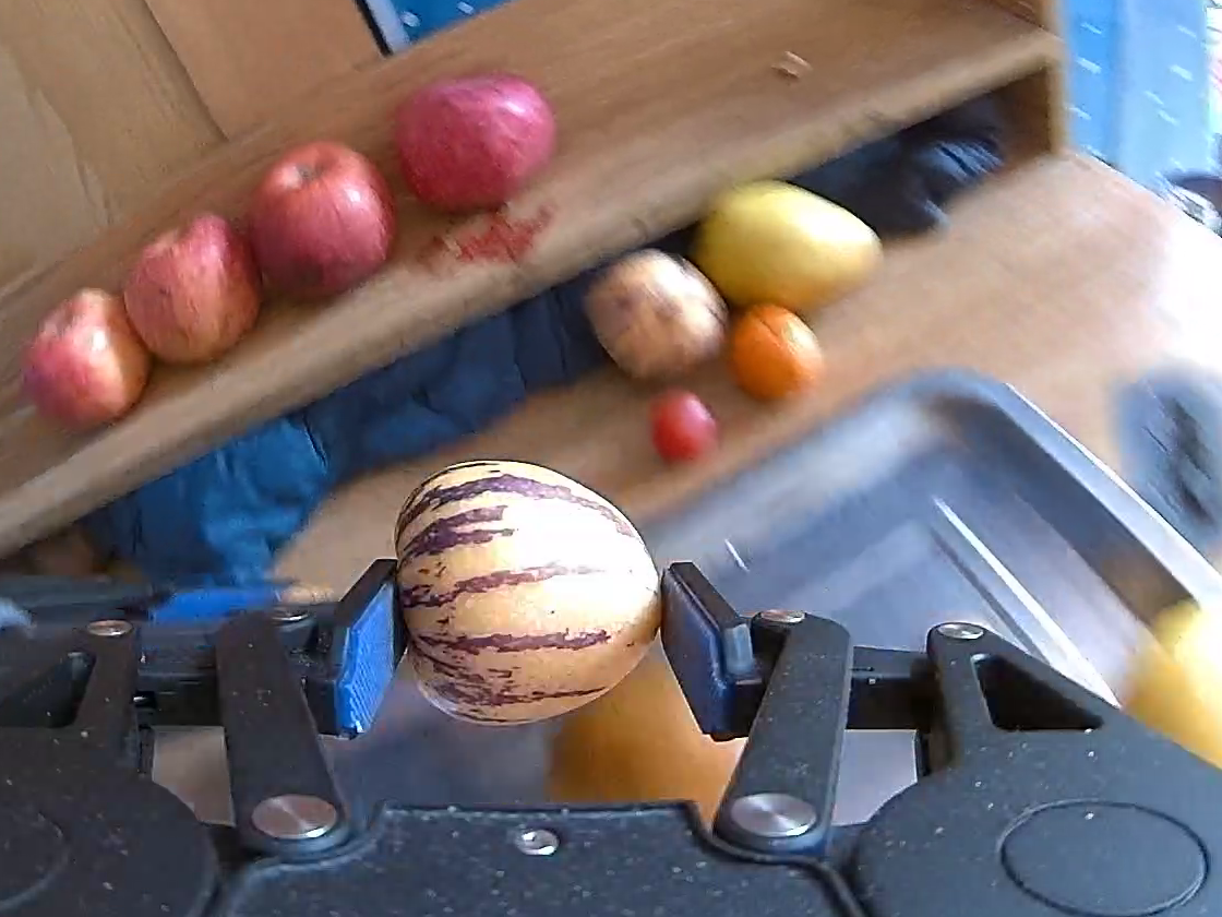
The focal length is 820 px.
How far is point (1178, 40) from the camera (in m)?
0.357
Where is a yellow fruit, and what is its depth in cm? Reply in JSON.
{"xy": [783, 245], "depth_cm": 30.5}
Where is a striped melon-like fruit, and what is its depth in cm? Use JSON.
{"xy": [528, 585], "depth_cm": 12.3}
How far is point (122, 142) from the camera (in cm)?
36.9
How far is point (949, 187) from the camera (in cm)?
33.3
